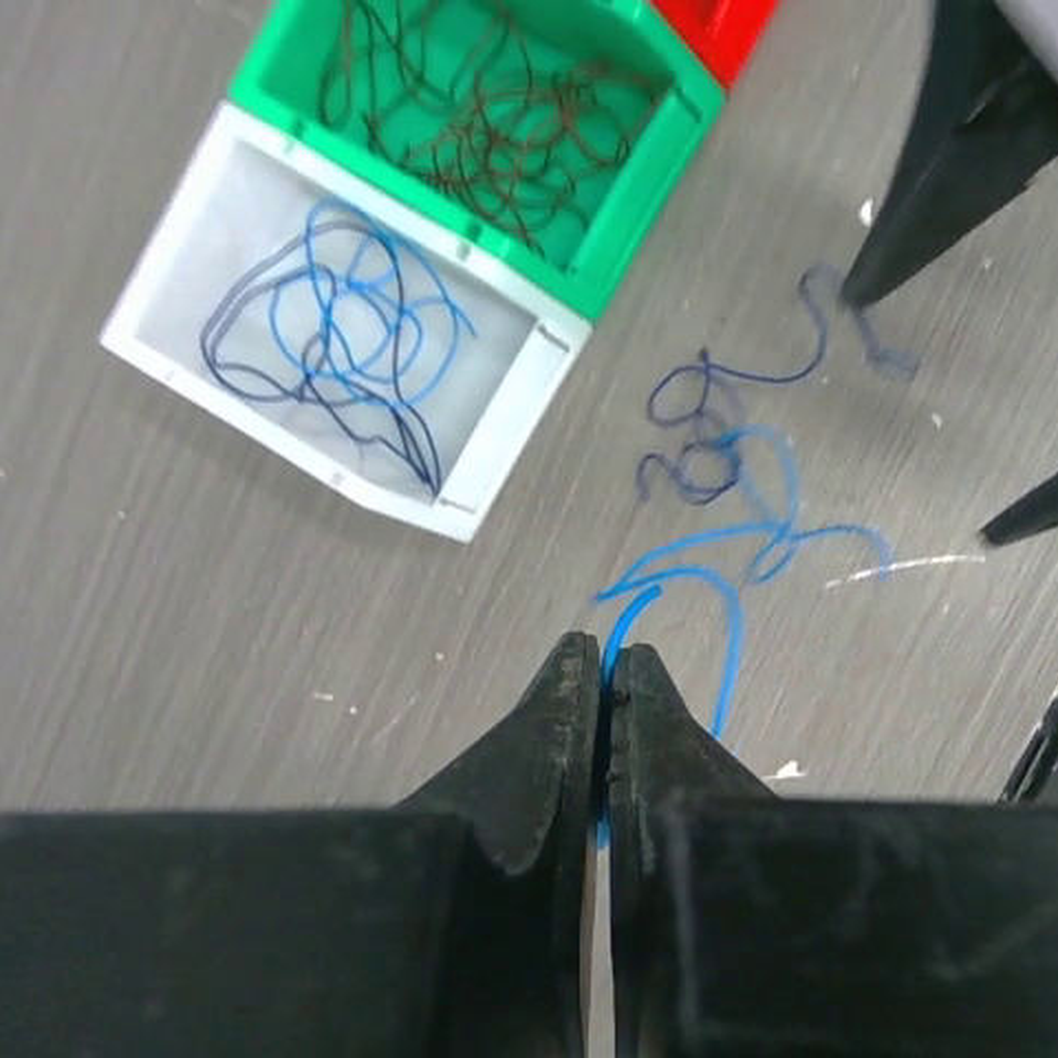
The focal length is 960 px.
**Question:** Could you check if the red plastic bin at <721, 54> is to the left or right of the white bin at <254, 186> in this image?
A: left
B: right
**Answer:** B: right

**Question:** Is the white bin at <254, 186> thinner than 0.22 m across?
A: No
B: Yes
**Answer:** B: Yes

